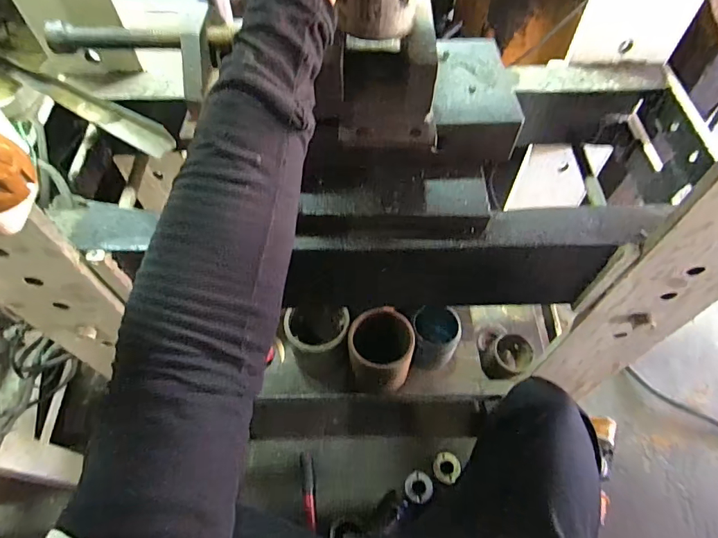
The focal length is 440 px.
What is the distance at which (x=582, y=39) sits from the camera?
55.1 centimetres

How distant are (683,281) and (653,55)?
311mm

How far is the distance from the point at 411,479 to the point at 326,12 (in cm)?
79.5

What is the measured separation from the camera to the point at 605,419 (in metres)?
0.911

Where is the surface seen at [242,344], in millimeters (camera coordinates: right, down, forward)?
(-70, 45, 266)

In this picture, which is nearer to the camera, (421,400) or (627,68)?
(627,68)

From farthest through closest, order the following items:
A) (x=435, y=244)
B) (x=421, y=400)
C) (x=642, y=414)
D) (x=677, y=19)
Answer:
(x=642, y=414), (x=421, y=400), (x=677, y=19), (x=435, y=244)

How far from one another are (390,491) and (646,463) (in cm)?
53.2

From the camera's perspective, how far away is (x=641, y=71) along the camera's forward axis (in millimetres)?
565

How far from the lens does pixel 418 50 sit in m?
0.351

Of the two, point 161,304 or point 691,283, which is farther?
point 691,283

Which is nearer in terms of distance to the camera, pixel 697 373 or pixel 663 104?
pixel 663 104

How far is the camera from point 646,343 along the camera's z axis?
0.593 metres

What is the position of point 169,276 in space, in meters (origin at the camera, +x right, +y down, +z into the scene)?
(-0.107, 0.004, 0.251)

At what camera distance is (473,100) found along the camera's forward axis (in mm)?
418

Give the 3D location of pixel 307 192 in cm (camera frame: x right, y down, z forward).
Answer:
(-4.9, -7.3, 42.4)

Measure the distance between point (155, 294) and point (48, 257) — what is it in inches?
9.12

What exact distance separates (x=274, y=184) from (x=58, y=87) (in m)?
0.437

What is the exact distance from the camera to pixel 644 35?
55.4 cm

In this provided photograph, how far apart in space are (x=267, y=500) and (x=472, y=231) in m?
0.689

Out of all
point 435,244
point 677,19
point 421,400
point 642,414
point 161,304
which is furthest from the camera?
point 642,414

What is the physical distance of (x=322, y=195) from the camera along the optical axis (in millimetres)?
423

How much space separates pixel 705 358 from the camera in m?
1.013
